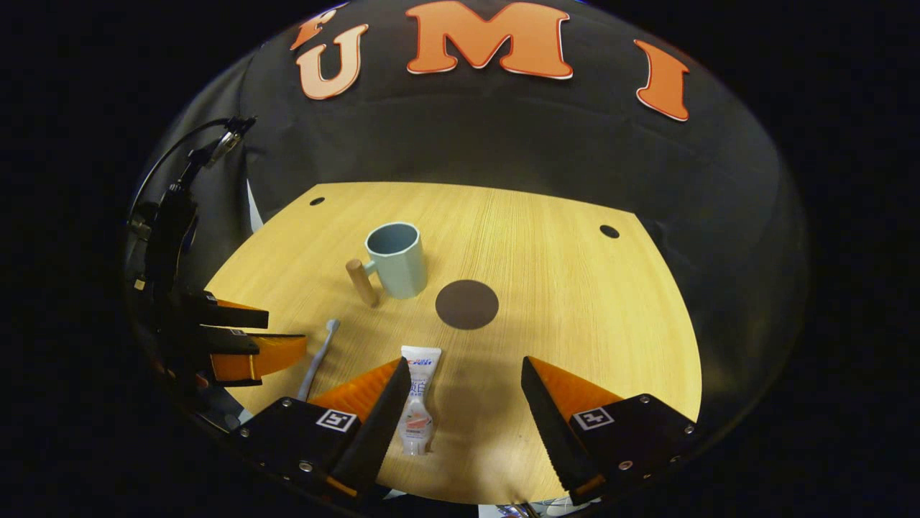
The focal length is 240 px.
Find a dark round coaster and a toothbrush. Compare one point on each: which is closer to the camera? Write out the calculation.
Dark round coaster: pixel (466, 304), depth ≈ 31.3 cm
Toothbrush: pixel (317, 358), depth ≈ 25.1 cm
Comparison: 25.1 < 31.3
Answer: toothbrush
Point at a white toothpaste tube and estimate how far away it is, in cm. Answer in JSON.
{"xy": [418, 397], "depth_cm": 21.1}
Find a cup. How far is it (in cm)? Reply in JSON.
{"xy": [396, 259], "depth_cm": 26.0}
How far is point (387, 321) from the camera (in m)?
0.298
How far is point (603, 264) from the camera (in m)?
0.361
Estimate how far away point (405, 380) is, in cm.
13.9
